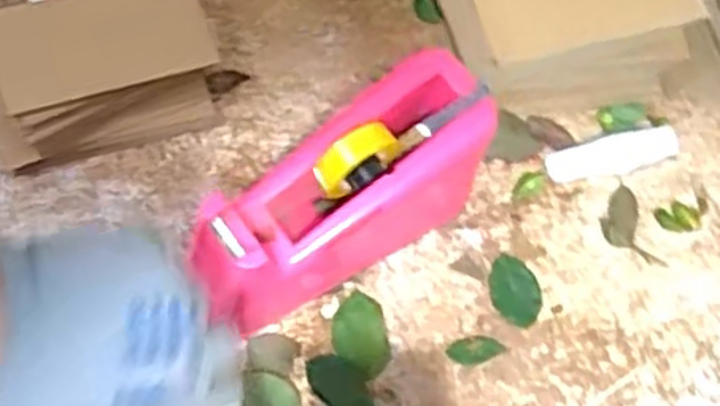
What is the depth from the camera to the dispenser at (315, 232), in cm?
57.1
